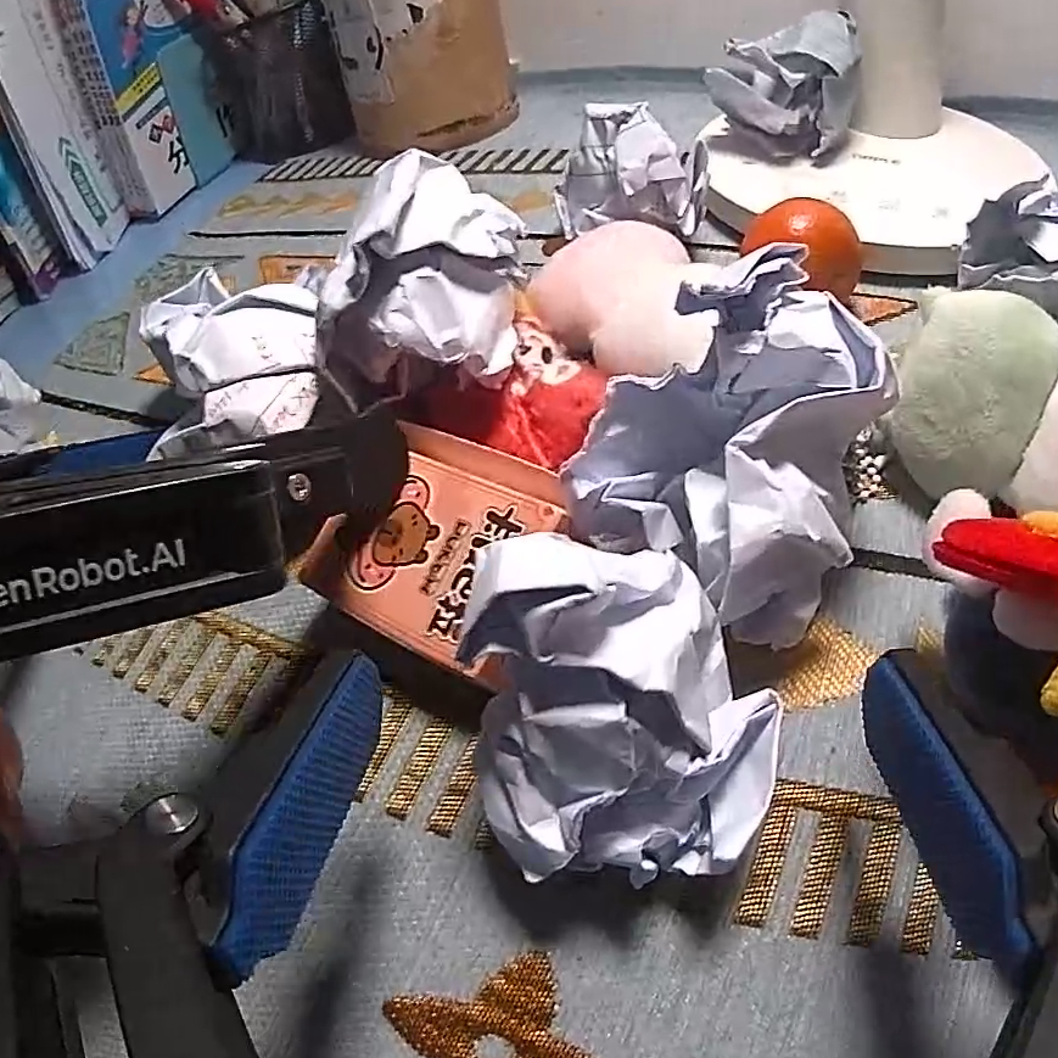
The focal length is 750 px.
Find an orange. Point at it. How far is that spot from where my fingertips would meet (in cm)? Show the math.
Where the fingertips would meet: at (620, 665), depth ~ 12.9 cm
Orange: at (833, 253), depth ~ 21.5 cm
Forward = object depth - fingertip depth = 21.5 - 12.9 = 8.6 cm
Right of the fingertips ~ 6.5 cm
Down from the fingertips ~ -9.9 cm
Distance = sqrt(forward**2 + right**2 + down**2) = sqrt(8.6**2 + 6.5**2 + (-9.9)**2) = 14.6 cm
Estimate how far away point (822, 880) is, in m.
0.12
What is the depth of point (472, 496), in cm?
16.3
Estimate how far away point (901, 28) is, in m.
0.26
